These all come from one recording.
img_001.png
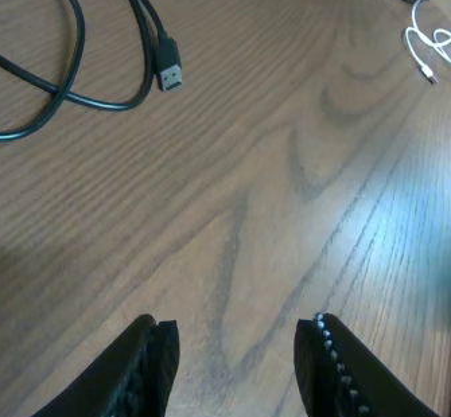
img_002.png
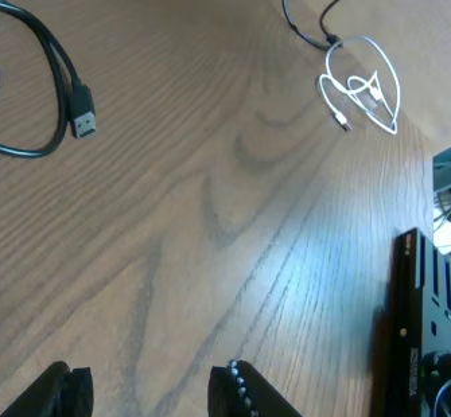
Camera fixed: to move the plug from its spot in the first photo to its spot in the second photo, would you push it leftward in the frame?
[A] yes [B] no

A

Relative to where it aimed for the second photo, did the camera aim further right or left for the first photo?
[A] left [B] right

A

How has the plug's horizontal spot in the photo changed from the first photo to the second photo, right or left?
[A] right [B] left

B

